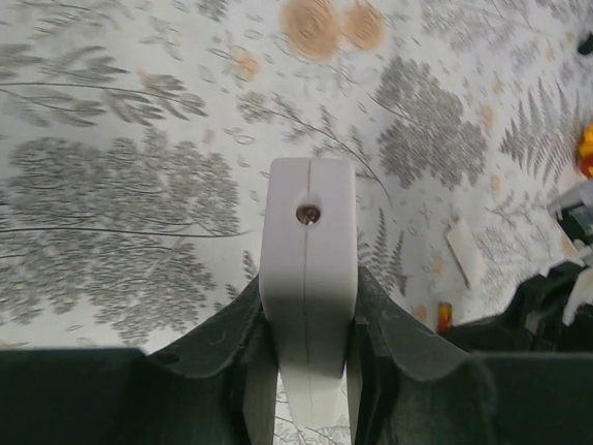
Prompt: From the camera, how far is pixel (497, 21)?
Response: Around 35.1 cm

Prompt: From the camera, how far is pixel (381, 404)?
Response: Around 7.6 cm

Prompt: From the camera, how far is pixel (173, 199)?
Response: Around 23.2 cm

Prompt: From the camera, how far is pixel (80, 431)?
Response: Around 3.2 cm

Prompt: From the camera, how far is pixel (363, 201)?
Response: Around 29.7 cm

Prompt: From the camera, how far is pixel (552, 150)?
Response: Around 41.5 cm

